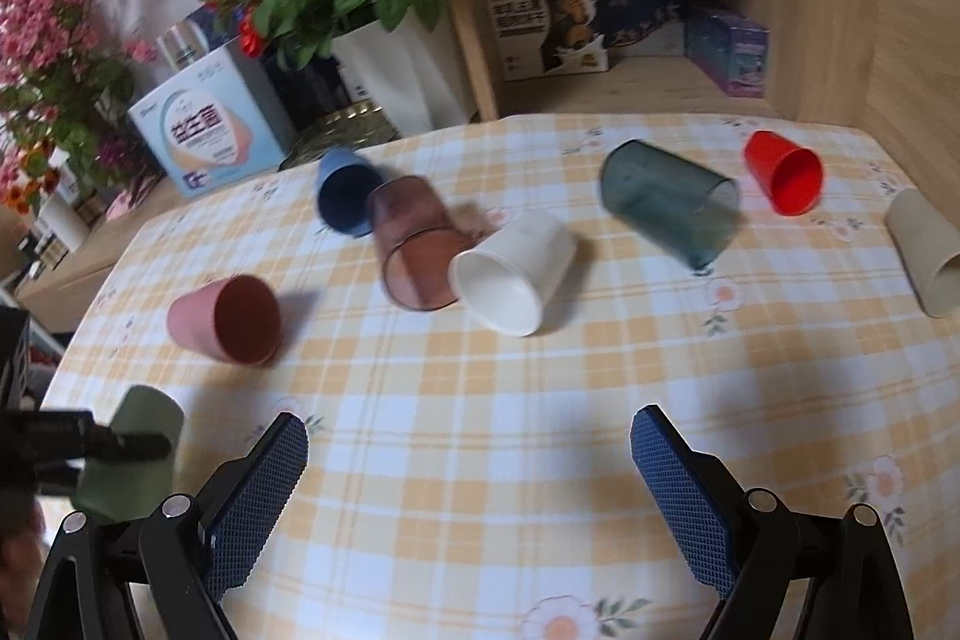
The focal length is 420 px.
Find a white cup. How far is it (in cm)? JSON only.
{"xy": [492, 297], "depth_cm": 28.6}
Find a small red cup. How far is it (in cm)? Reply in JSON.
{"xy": [789, 171], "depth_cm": 28.0}
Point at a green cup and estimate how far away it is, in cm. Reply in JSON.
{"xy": [676, 202], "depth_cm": 24.4}
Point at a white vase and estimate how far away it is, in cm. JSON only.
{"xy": [413, 71], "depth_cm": 43.6}
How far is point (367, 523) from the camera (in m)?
0.216
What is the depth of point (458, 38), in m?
0.404
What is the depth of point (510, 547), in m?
0.191
